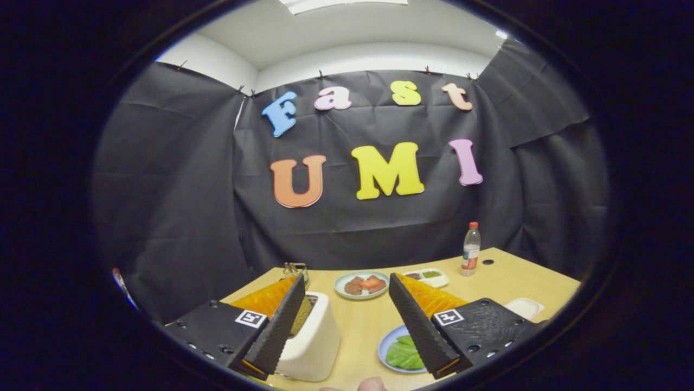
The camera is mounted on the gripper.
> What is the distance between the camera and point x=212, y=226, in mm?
669 mm
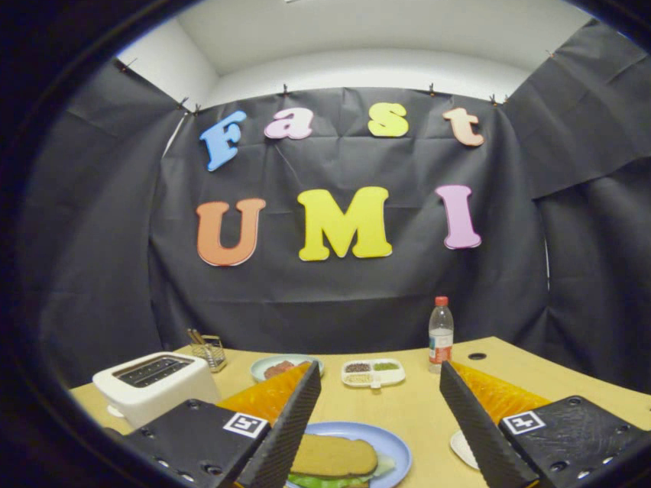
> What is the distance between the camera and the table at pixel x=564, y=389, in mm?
208 mm
